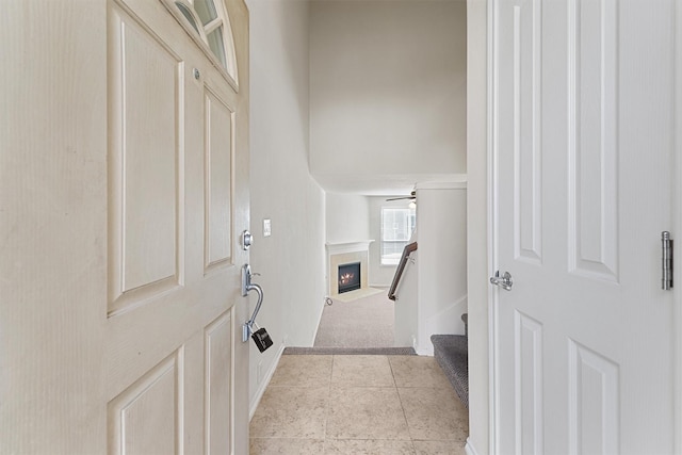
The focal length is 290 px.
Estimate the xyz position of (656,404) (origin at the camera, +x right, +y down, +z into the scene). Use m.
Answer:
(0.64, 0.36, 0.60)

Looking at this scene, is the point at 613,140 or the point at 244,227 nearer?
the point at 613,140

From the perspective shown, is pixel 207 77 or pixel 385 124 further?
pixel 385 124

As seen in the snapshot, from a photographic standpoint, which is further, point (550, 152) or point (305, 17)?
point (305, 17)

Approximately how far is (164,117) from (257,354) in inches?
61.8

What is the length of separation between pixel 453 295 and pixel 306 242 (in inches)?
76.9

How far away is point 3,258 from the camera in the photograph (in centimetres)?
35

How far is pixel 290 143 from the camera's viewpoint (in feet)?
8.79

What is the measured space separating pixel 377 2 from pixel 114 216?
4.36 metres

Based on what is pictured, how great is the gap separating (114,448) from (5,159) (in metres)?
0.51

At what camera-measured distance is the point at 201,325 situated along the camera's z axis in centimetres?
83

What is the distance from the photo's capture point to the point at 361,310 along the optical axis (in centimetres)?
585

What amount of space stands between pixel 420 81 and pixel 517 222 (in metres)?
3.24

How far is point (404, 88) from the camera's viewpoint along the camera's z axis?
3.71m

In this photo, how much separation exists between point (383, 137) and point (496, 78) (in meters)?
2.60

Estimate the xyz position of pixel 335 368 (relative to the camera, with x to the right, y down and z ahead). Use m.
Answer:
(-0.04, 1.06, 2.21)

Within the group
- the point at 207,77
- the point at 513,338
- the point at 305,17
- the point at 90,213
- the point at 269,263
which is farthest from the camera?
the point at 305,17

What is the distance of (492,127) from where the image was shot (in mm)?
1191

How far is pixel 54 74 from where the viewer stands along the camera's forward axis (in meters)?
0.42

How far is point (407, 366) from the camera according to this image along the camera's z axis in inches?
88.7

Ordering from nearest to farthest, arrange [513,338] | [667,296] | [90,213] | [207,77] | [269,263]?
[90,213], [667,296], [207,77], [513,338], [269,263]

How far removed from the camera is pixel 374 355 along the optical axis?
2434 millimetres

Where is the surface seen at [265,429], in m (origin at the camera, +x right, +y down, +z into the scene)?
(-0.41, 1.09, 1.58)
